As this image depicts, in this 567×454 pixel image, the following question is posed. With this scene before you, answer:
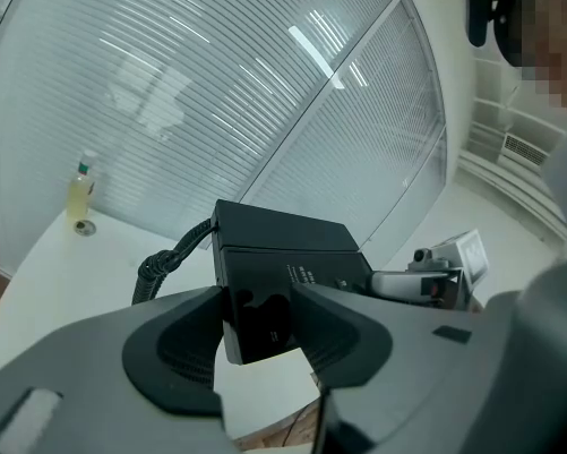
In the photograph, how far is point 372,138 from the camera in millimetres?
736

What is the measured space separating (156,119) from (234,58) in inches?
11.01

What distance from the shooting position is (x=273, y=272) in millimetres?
127

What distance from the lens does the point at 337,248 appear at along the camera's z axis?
0.174 m

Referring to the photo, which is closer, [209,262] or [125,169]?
[125,169]

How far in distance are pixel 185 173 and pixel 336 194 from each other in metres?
0.688

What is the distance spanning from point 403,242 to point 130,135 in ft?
8.313

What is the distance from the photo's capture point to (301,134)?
1.846 feet

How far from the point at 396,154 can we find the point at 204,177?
105.4 cm

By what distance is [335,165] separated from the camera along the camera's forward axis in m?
0.726

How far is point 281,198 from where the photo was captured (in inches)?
27.54

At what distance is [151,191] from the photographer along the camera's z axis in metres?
0.437

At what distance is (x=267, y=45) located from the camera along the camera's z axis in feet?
1.086

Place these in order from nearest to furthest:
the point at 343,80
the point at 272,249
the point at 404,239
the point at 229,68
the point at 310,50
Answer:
the point at 272,249 → the point at 229,68 → the point at 310,50 → the point at 343,80 → the point at 404,239

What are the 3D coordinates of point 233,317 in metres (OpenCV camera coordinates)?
(-0.031, 0.060, 0.104)

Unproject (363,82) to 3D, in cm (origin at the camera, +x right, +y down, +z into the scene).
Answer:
(35.5, -57.0, 53.4)

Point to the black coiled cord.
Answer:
(164,260)

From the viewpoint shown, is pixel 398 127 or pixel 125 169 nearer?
pixel 125 169
